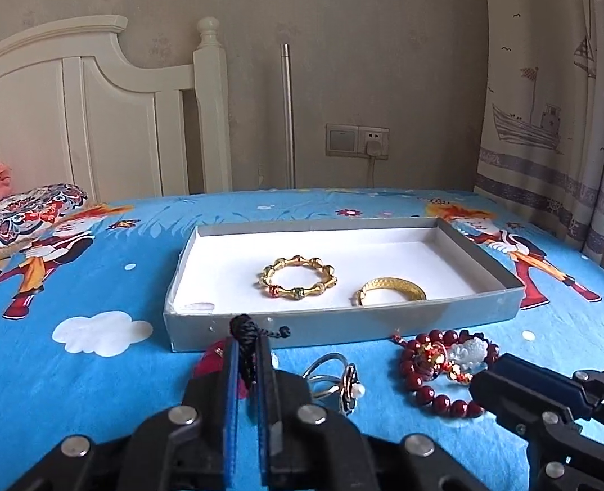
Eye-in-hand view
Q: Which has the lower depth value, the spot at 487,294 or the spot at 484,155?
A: spot at 487,294
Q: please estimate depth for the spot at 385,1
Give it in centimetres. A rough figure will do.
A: 78
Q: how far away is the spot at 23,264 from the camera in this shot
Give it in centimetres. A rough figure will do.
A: 33
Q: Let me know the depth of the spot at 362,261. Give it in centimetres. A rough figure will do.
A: 36
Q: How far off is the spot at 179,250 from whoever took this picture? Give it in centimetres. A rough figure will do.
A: 39
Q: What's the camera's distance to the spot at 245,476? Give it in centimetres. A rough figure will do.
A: 14
